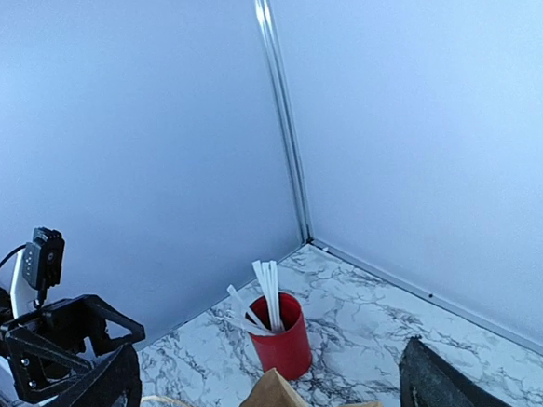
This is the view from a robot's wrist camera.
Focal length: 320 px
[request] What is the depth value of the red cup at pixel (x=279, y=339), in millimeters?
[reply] Maybe 507 millimeters.
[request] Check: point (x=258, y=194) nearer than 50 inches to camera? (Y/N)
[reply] Y.
